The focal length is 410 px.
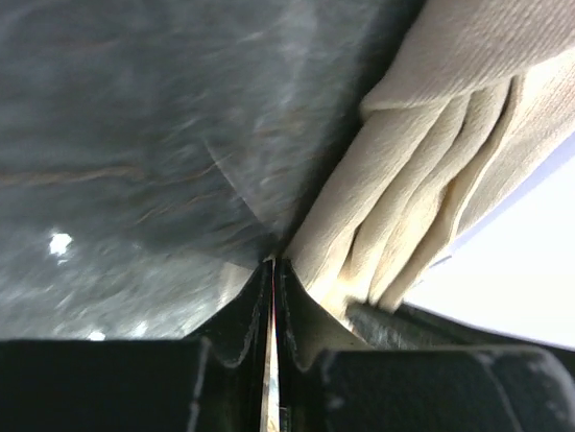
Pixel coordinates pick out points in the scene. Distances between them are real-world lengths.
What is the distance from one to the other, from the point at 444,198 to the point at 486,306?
2.218 ft

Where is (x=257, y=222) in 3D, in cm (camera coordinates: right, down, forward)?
(-0.9, 0.2, 11.7)

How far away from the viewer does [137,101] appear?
0.191ft

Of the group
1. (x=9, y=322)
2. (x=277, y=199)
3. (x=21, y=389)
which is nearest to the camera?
(x=21, y=389)

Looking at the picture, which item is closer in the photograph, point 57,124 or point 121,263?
point 57,124

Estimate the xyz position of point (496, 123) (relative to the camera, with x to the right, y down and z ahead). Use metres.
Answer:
(0.058, -0.026, 0.115)

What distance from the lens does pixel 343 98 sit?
0.301 ft

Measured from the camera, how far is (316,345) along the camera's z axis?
7.7 centimetres

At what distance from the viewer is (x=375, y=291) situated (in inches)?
6.45

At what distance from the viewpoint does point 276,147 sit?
3.57 inches

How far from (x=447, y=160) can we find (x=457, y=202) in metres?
0.023

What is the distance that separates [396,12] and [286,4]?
0.028 meters

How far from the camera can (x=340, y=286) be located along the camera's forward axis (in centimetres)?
15.9

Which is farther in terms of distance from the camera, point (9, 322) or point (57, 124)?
point (9, 322)

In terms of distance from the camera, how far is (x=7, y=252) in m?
0.066

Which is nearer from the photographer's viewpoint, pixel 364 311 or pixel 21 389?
pixel 21 389

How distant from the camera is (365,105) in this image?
0.097 meters

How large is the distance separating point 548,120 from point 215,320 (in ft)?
0.363

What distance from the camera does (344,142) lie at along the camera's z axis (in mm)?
110

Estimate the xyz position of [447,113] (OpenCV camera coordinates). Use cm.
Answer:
(3.9, -2.5, 10.0)

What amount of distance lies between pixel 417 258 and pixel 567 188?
601mm

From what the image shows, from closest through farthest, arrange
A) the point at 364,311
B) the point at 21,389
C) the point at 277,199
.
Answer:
the point at 21,389 < the point at 277,199 < the point at 364,311

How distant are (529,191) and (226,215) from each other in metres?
0.684
